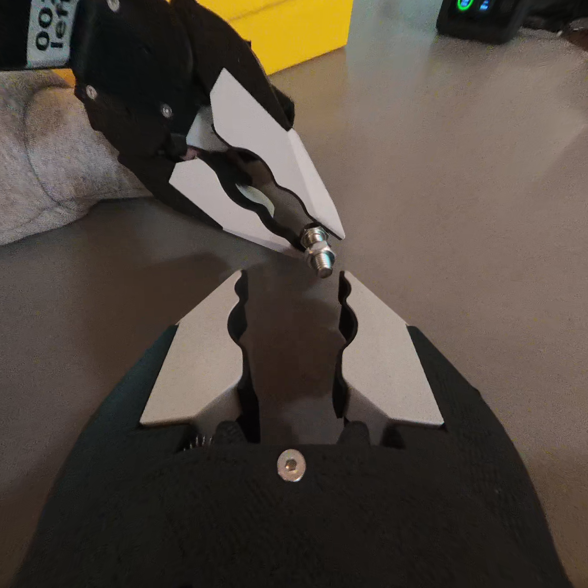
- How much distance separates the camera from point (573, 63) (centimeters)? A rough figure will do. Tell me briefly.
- The estimated depth of point (573, 63) from the camera is 22 cm.
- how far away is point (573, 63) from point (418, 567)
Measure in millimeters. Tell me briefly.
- The 3D distance between point (418, 567) and point (573, 63) comes to 389 mm.
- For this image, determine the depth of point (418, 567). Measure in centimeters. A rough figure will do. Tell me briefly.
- Seen from the camera, point (418, 567) lies at a depth of 4 cm.
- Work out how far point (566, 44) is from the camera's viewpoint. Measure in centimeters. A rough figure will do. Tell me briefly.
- Along the camera's viewing axis, point (566, 44) is 23 cm out.
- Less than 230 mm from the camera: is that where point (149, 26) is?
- Yes.
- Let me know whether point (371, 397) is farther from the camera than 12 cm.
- No.
